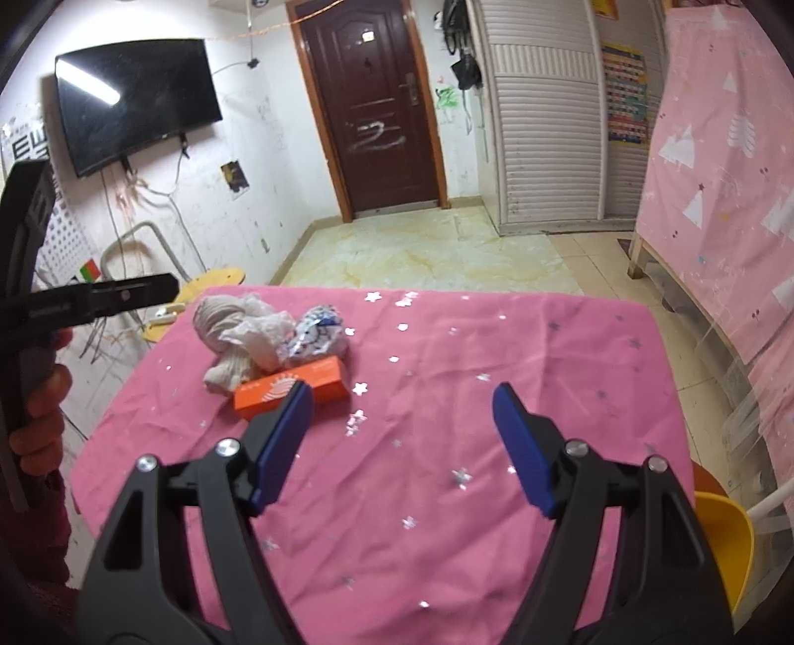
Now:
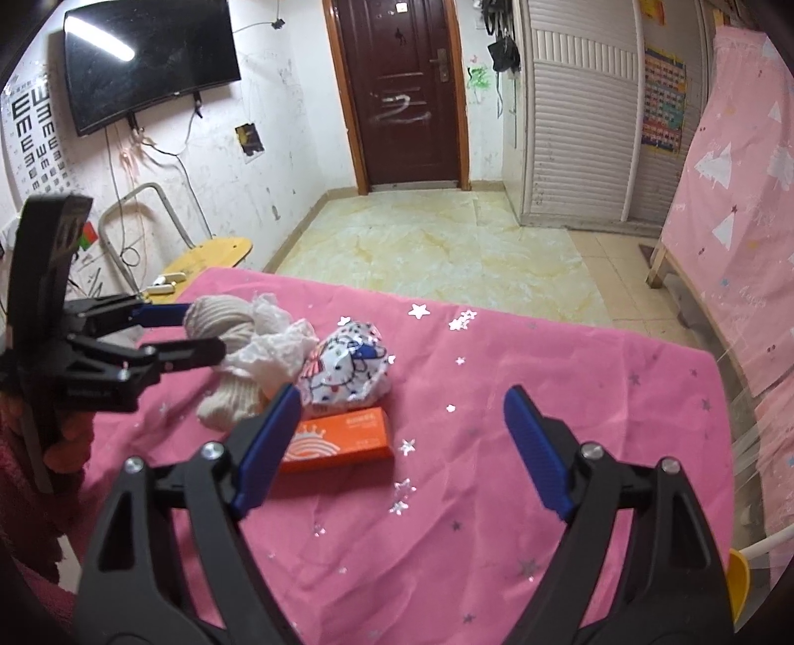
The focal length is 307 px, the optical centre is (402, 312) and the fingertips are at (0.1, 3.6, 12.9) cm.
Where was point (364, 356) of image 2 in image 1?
[326, 324]
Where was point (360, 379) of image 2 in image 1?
[323, 339]
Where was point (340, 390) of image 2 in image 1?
[308, 347]
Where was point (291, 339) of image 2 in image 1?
[273, 320]
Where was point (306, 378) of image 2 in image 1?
[285, 343]
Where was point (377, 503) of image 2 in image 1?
[337, 430]
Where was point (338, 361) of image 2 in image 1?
[307, 328]
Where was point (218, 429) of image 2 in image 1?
[220, 392]
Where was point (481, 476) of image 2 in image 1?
[416, 404]
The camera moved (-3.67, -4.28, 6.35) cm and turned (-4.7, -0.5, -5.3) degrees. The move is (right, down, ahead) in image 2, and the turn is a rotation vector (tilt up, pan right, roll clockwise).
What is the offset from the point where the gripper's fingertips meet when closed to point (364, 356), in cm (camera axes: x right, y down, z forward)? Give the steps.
Match in image 1: (326, 324)
Lens distortion: small
With the camera's turn undone = (326, 324) rotated by (4.7, 0.5, 5.3) degrees = (329, 292)
Shift in y = 292 − 356 = -64 px
Pixels from centre = 292 − 312 = -20 px
Depth = (focal length × move down − pixels from centre × move ahead) ÷ shift = (307 × (-4.28) − (-20) × 6.35) ÷ (-64) = (-1313.96 − (-127)) ÷ (-64) = -1186.96 ÷ (-64) = 18.5 cm
Right of the camera = (x − centre x) × depth ÷ focal length = (364 − 402) × 18.5 ÷ 307 = -2.3 cm
Down from the camera = (y − centre y) × depth ÷ focal length = (356 − 312) × 18.5 ÷ 307 = 2.7 cm
From the fingertips = (right, down, depth) − fingertips = (-2.3, 2.7, 18.5) − (0.1, 3.6, 12.9) = (-2.4, -0.9, 5.6) cm
If I closed now, would that point be between the fingertips? no
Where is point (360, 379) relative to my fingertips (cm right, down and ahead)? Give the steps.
Match in image 1: (323, 339)
Lens distortion: small
With the camera's turn undone = (323, 339) rotated by (4.7, 0.5, 5.3) degrees = (325, 307)
Shift in y = 307 − 379 = -72 px
Pixels from centre = 307 − 312 = -5 px
Depth = (focal length × move down − pixels from centre × move ahead) ÷ shift = (307 × (-4.28) − (-5) × 6.35) ÷ (-72) = (-1313.96 − (-31.75)) ÷ (-72) = -1282.21 ÷ (-72) = 17.8 cm
Right of the camera = (x − centre x) × depth ÷ focal length = (360 − 402) × 17.8 ÷ 307 = -2.4 cm
Down from the camera = (y − centre y) × depth ÷ focal length = (379 − 312) × 17.8 ÷ 307 = 3.9 cm
From the fingertips = (right, down, depth) − fingertips = (-2.4, 3.9, 17.8) − (0.1, 3.6, 12.9) = (-2.5, 0.3, 4.9) cm
If I closed now, would that point be between the fingertips? no
